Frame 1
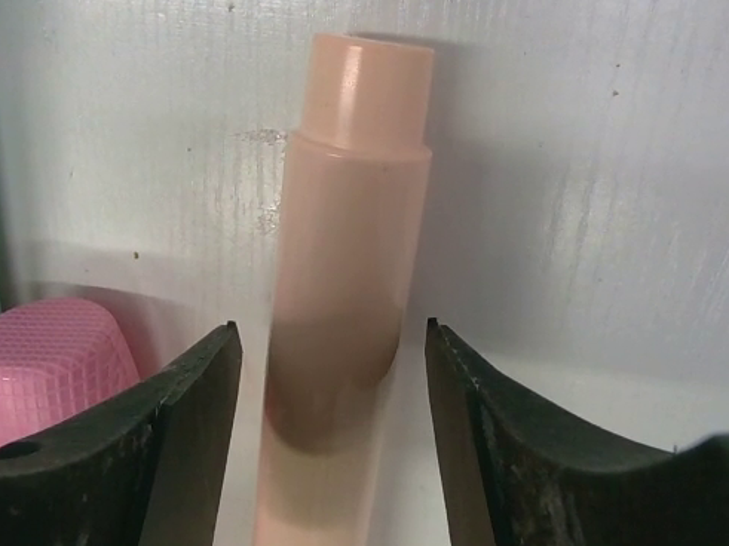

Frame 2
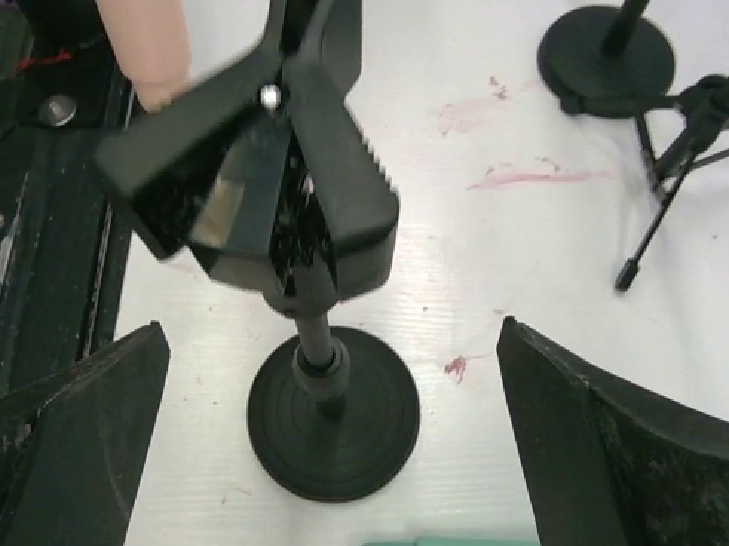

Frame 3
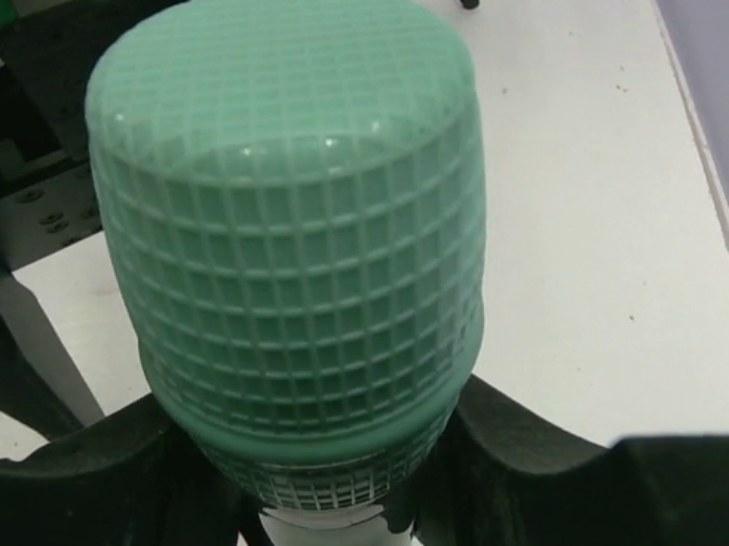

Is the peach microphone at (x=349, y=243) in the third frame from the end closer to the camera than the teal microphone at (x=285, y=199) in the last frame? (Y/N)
N

